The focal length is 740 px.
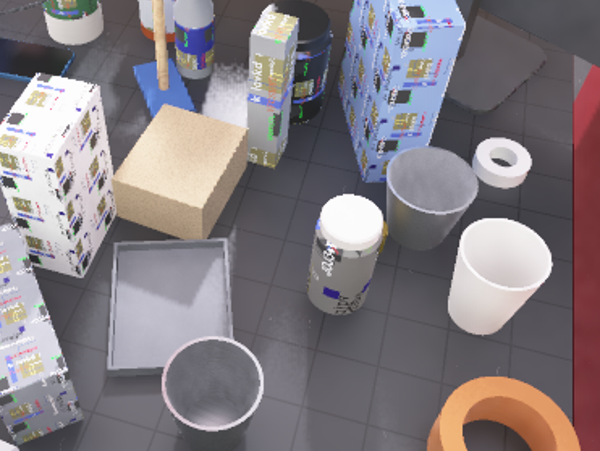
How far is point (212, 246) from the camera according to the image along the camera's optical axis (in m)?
0.775

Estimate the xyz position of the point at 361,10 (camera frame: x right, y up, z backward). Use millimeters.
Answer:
(67, 235, -814)

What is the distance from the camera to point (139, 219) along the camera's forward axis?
783mm

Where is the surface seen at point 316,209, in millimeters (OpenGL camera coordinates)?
(17, 18, -826)

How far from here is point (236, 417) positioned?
0.662 meters

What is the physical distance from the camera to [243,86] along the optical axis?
3.091 ft

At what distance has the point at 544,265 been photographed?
0.691 meters

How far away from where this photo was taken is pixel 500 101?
94.8 centimetres

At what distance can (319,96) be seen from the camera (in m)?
0.887

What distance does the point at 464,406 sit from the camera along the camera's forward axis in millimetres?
643

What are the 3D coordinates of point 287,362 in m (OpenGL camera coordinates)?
(-0.013, -0.130, -0.705)

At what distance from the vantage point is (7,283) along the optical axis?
622 mm
